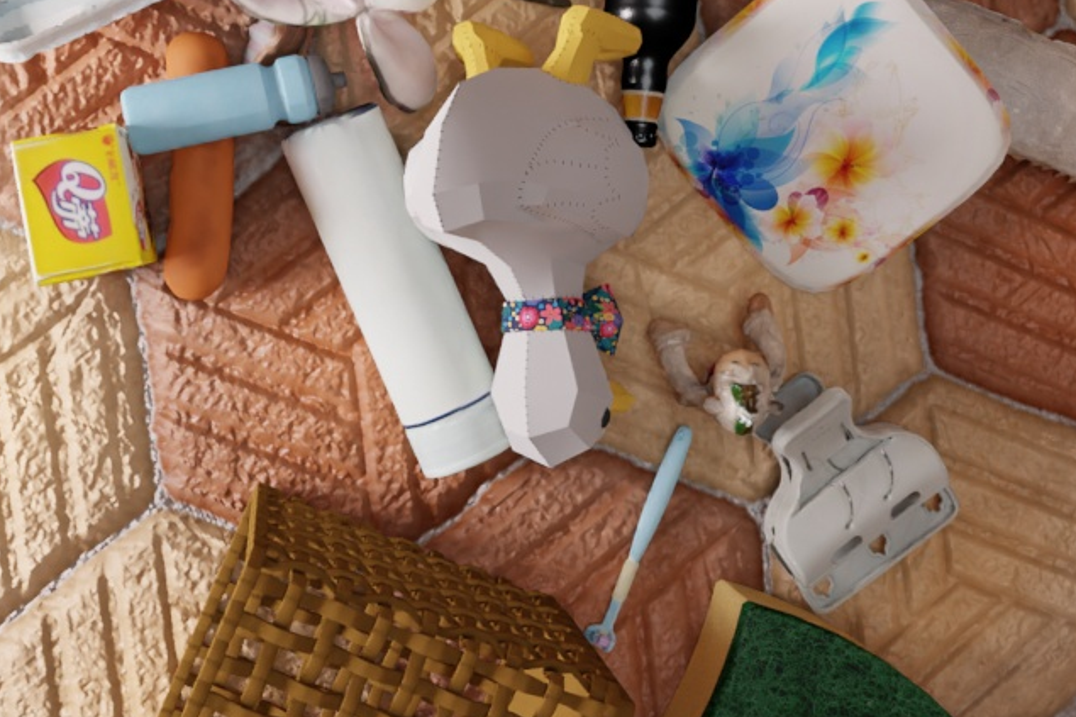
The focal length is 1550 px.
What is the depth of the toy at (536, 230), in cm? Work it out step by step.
Opposite edges: (568, 10), (565, 462)
Physical size ~ 26.7 cm
Apparent size = sqrt((568 - 565)**2 + (462 - 10)**2) = 452 px
Depth = focal length * physical size / apparent size = 1550 * 26.7 / 452 = 91.6 cm
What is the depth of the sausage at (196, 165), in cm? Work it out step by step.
Opposite edges: (200, 31), (198, 301)
Physical size ~ 16.5 cm
Apparent size = sqrt((200 - 198)**2 + (301 - 31)**2) = 270 px
Depth = focal length * physical size / apparent size = 1550 * 16.5 / 270 = 94.7 cm
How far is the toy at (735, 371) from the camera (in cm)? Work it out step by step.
Opposite edges: (651, 324), (763, 420)
Physical size ~ 9.3 cm
Apparent size = sqrt((763 - 651)**2 + (420 - 324)**2) = 148 px
Depth = focal length * physical size / apparent size = 1550 * 9.3 / 148 = 97.4 cm
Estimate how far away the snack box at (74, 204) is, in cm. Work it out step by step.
Opposite edges: (63, 133), (93, 276)
Physical size ~ 8.6 cm
Apparent size = sqrt((93 - 63)**2 + (276 - 133)**2) = 146 px
Depth = focal length * physical size / apparent size = 1550 * 8.6 / 146 = 91.3 cm
